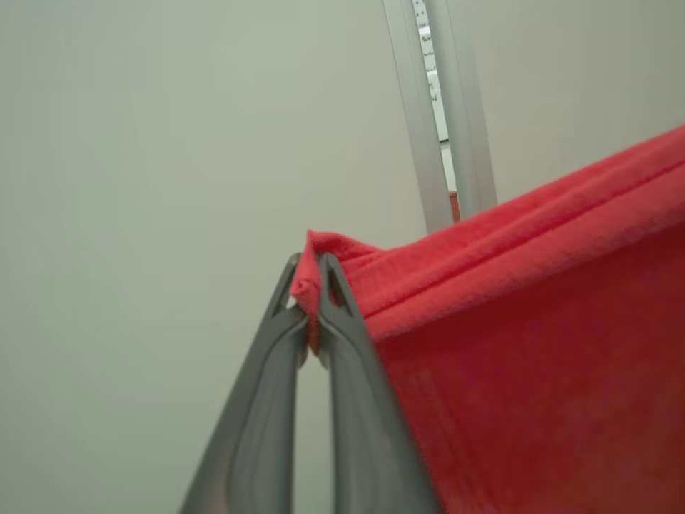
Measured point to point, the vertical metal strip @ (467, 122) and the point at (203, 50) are 29.4 centimetres apart.
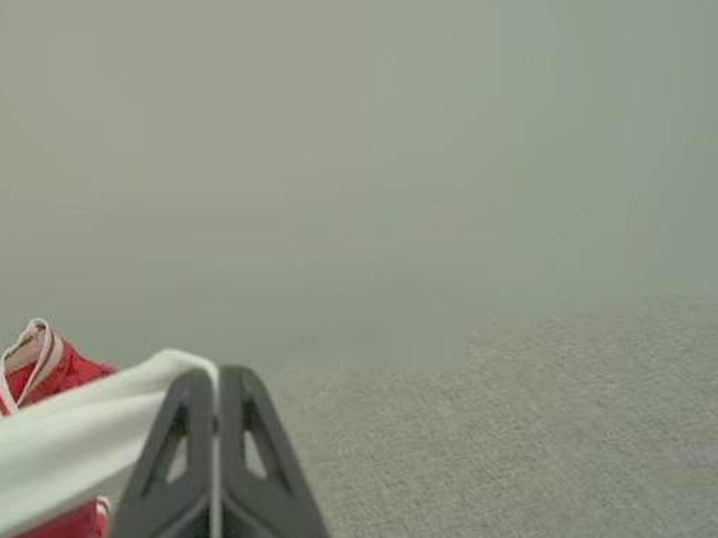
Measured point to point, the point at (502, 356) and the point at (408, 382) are 5.2 centimetres apart.
